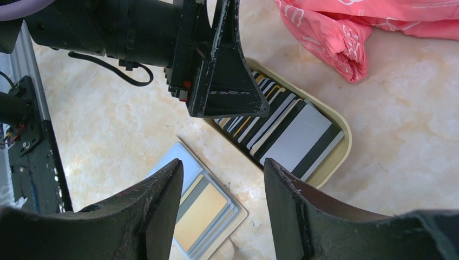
What lateral offset do the fingertips have to make up to be aligned with the tan tray at (332,162)? I need it in mm. Answer: Right by 113 mm
What is the distance between the camera and the tan tray at (332,162)? I need it in mm. Answer: 247 mm
